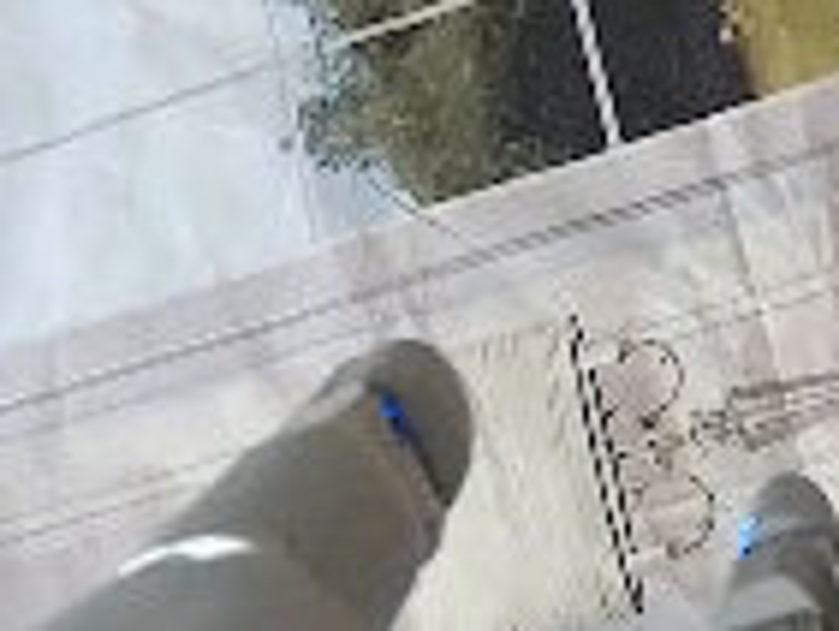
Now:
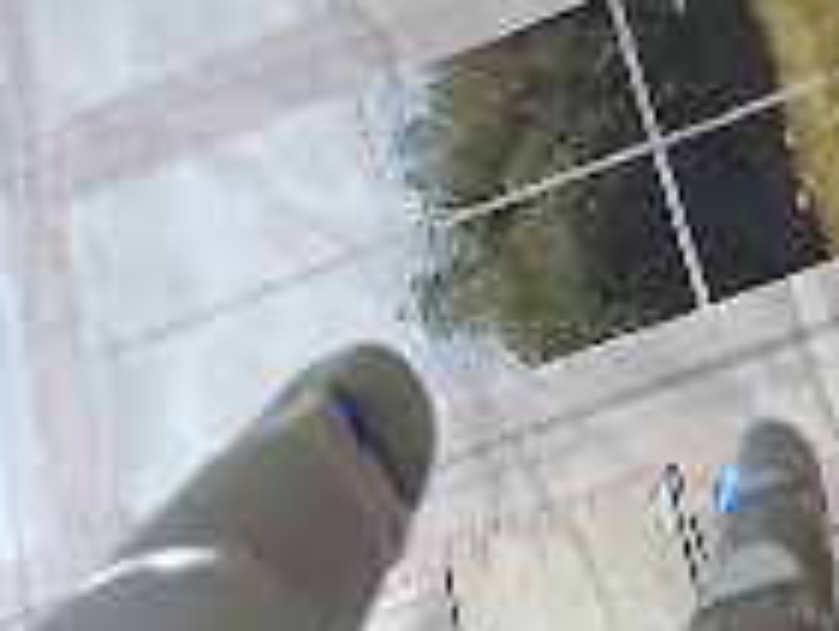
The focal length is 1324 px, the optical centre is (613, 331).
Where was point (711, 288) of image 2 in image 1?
[623, 127]
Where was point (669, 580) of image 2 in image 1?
[563, 441]
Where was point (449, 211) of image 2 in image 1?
[340, 31]
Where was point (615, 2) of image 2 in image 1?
out of view
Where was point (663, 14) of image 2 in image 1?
out of view
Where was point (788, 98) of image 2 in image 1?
out of view
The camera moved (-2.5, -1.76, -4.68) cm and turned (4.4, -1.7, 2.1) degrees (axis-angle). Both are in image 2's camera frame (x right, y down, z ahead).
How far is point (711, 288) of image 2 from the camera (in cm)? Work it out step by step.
Match in image 1: (623, 127)
Lens distortion: small, but non-square pixels can throw off triangulation
Depth by eye ≈ 59.1 cm
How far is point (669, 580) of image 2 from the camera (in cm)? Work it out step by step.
Match in image 1: (563, 441)
Lens distortion: small, but non-square pixels can throw off triangulation
Depth by eye ≈ 57.0 cm
